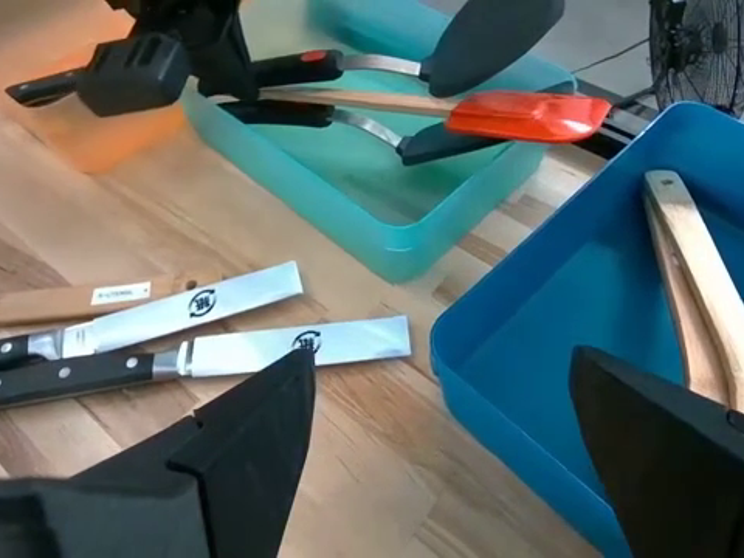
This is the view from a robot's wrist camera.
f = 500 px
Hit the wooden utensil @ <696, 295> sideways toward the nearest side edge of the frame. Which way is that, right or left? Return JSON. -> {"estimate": "right"}
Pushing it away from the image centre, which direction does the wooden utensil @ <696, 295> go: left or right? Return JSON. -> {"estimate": "right"}
